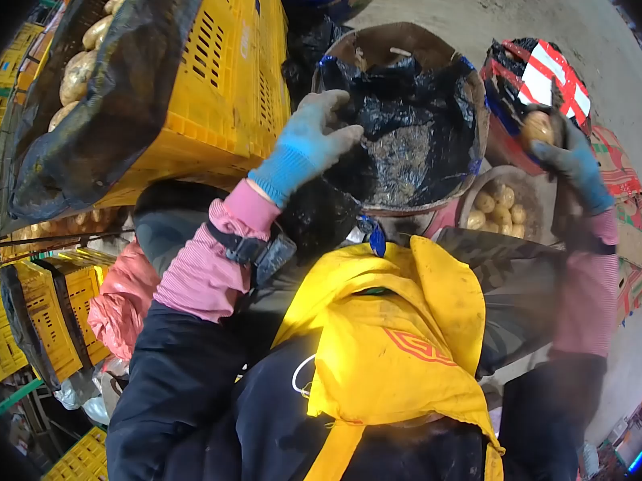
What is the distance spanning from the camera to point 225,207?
0.255 meters

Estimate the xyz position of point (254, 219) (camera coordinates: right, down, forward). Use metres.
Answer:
(-0.071, -0.022, 0.257)

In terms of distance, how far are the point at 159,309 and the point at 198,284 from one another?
63 mm

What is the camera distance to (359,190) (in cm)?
62.9

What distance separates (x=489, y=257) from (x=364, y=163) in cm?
38.4

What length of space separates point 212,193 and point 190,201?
4.0 cm

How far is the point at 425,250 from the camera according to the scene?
412 mm

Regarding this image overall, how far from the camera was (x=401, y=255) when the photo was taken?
0.529 meters

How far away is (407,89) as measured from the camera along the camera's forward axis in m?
0.552

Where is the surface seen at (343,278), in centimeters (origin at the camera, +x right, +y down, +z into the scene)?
(3.6, 6.2, 39.6)

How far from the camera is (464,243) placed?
1.653 ft

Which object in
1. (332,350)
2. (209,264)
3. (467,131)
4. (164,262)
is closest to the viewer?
(332,350)

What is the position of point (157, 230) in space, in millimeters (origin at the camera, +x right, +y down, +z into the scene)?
(-222, -14, 281)

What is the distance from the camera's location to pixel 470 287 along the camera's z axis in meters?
0.349

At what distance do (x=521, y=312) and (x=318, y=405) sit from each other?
34.4 cm

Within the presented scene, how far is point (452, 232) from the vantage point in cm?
56.1

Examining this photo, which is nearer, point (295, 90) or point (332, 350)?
point (332, 350)

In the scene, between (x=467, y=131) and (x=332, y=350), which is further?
(x=467, y=131)

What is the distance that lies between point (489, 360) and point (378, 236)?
35.0 centimetres

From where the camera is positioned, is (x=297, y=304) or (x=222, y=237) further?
(x=297, y=304)

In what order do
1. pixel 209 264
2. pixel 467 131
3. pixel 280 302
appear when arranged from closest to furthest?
pixel 209 264
pixel 280 302
pixel 467 131

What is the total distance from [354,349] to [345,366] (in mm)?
23

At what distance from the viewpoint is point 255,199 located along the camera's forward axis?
0.250 meters
